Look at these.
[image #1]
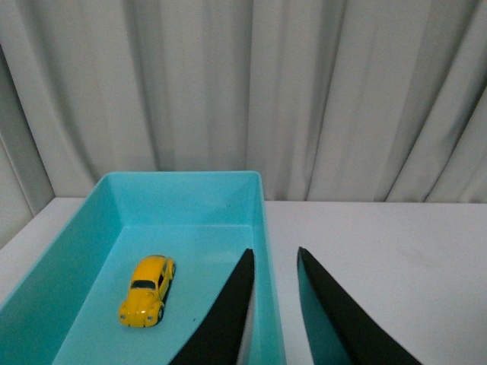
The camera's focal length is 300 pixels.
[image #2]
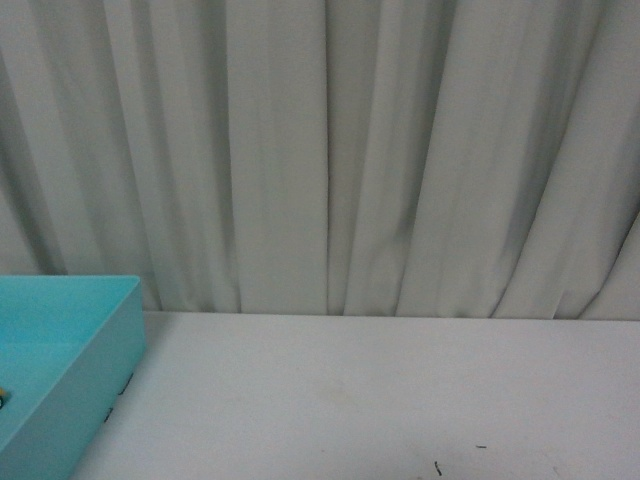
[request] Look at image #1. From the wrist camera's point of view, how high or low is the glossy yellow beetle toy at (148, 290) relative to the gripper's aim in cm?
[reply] Down by 21.9 cm
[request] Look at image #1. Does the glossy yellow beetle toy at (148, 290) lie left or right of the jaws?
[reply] Left
